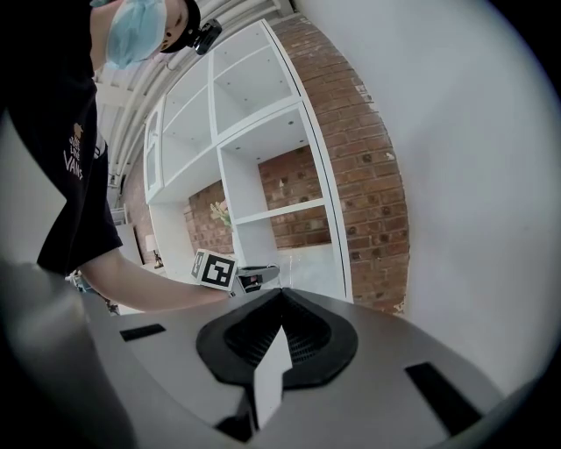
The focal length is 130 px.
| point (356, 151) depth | 49.5 centimetres |
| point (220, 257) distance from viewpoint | 23.1 centimetres |
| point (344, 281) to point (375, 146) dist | 56.2 centimetres |
